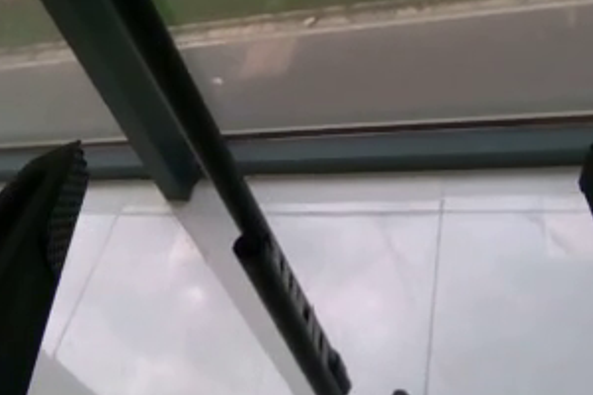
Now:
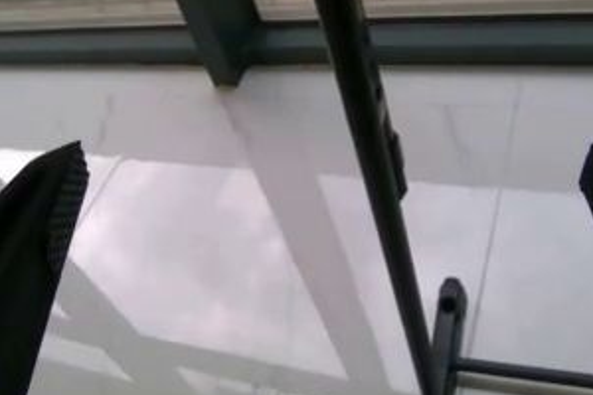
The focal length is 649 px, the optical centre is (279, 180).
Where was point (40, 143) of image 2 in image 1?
hidden
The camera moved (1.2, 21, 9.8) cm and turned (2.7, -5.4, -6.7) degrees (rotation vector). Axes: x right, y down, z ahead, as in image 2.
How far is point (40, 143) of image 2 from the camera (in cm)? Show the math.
Match in image 1: hidden, so can't triangulate
Estimated depth ≈ 104.9 cm
